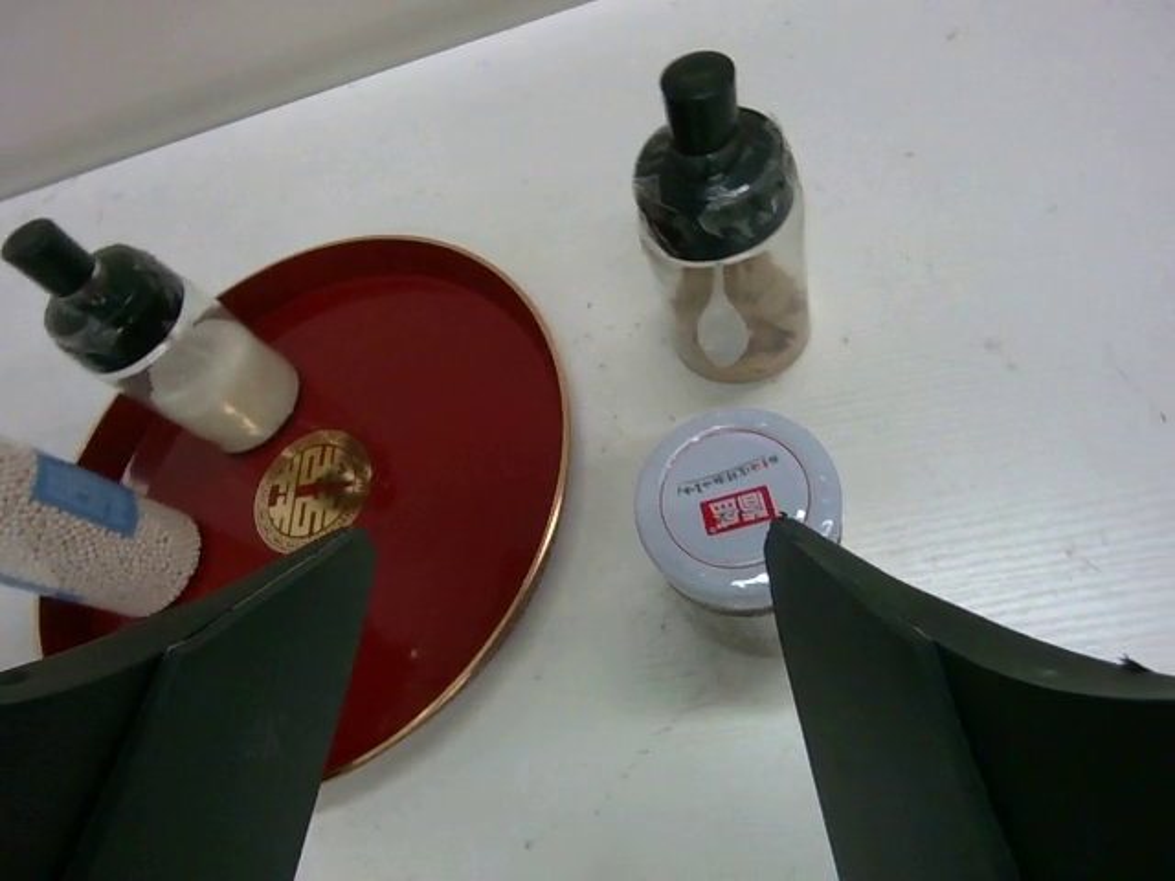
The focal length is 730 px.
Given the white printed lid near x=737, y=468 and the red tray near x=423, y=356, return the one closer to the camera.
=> The white printed lid.
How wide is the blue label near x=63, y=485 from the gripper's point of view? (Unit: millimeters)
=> 20 mm.
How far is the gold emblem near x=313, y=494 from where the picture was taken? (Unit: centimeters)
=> 37.7 cm.
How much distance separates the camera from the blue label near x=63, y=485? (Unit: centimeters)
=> 31.2 cm.
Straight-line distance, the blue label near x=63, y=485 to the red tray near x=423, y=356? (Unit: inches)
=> 6.9 in.
